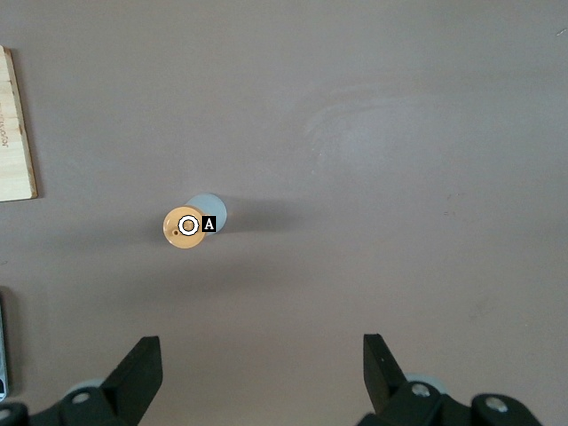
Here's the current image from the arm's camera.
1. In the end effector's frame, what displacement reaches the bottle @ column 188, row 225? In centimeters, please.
left: 10.8, up: 1.6 and forward: 27.0
